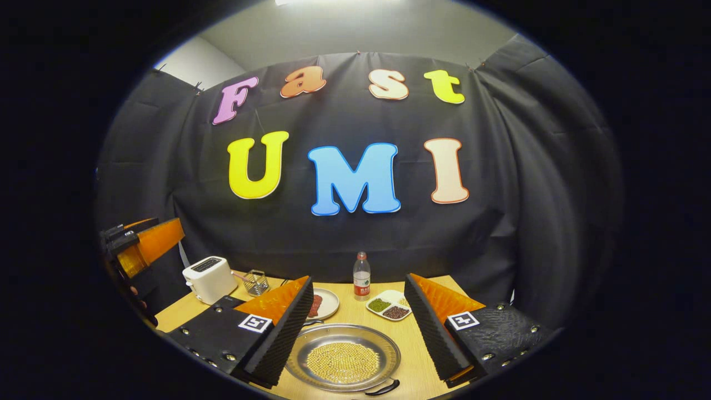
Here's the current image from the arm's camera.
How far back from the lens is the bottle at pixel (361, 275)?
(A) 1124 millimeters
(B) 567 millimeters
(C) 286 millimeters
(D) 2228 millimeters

(B)

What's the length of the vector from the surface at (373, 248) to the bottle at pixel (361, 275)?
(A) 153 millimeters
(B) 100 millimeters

(A)

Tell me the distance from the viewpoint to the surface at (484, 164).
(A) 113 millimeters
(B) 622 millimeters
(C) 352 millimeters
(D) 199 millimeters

(B)

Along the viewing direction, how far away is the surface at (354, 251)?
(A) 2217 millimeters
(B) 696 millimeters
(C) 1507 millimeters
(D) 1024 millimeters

(B)

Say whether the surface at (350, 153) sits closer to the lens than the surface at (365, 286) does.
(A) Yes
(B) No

(B)

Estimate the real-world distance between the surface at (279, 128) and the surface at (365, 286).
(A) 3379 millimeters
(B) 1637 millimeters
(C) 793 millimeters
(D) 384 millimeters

(C)

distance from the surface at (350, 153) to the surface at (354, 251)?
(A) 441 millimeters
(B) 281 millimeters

(A)

